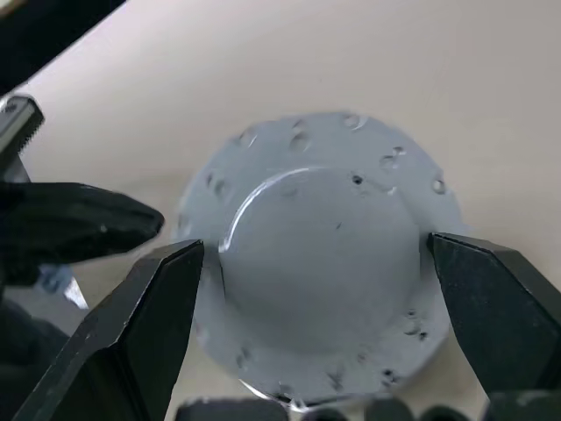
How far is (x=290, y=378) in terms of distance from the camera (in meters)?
0.095

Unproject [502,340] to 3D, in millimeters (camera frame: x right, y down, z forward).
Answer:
(47, 27, 71)

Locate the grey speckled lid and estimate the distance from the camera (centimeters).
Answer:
[325,218], 9.8 centimeters

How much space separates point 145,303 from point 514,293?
0.072m

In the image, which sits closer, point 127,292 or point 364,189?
point 127,292

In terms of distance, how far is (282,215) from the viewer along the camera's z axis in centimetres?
9.8

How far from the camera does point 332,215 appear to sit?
0.098 m

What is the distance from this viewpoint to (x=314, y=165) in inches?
3.90

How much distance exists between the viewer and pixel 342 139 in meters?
0.099

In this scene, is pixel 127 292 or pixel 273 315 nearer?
pixel 127 292

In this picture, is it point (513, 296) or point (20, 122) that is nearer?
point (513, 296)

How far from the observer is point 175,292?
7.9 cm

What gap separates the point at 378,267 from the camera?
3.84 inches

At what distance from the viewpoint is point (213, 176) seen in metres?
0.100

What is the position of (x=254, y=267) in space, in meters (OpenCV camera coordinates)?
(-0.006, 0.016, 0.098)

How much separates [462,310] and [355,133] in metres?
0.054

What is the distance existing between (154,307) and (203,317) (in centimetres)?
3.3
